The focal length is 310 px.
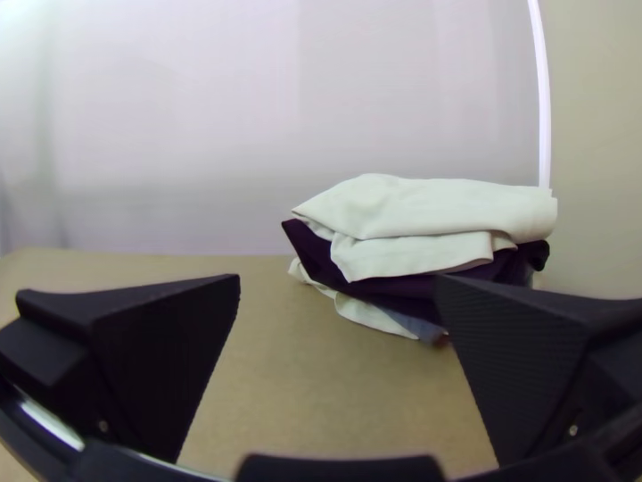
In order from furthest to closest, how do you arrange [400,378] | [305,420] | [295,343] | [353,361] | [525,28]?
[525,28], [295,343], [353,361], [400,378], [305,420]

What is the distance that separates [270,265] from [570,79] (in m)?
0.799

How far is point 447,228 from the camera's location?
261 millimetres

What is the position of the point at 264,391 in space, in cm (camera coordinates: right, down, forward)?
(-5.2, 13.7, 25.1)

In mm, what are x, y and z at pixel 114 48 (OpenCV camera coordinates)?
(-531, -451, 519)

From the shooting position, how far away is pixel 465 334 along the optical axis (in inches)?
3.25

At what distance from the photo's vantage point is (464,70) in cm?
52.9

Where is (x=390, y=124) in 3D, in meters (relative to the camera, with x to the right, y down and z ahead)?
(0.141, -0.234, 0.578)

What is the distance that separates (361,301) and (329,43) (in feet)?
1.638

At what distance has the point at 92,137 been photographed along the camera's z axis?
0.599m

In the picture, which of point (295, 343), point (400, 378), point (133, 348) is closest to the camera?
point (133, 348)

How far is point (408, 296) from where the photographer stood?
0.273m

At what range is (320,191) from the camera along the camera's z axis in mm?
626

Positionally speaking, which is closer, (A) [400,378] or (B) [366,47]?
(A) [400,378]

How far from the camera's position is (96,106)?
0.571 metres

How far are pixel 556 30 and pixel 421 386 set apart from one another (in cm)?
81.8

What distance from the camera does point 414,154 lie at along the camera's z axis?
59.6cm

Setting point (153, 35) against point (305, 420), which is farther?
point (153, 35)

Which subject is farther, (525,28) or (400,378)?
(525,28)

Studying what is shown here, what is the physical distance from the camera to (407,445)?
18.2 cm

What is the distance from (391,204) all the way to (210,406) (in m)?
0.273

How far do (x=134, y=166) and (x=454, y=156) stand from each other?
738 mm

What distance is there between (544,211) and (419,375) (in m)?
0.183
